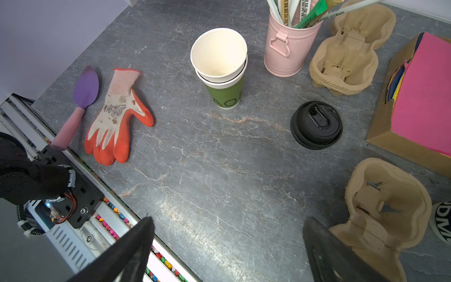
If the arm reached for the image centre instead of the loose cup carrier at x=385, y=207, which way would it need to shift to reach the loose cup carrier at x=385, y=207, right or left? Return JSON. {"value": "right"}
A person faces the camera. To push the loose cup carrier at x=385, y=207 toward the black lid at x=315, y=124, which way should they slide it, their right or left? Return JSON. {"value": "right"}
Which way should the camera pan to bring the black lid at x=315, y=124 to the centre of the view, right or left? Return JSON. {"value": "right"}
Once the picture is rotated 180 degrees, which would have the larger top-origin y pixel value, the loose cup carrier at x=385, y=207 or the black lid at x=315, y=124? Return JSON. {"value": "the black lid"}
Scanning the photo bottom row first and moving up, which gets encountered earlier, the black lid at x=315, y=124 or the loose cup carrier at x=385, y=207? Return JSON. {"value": "the loose cup carrier"}
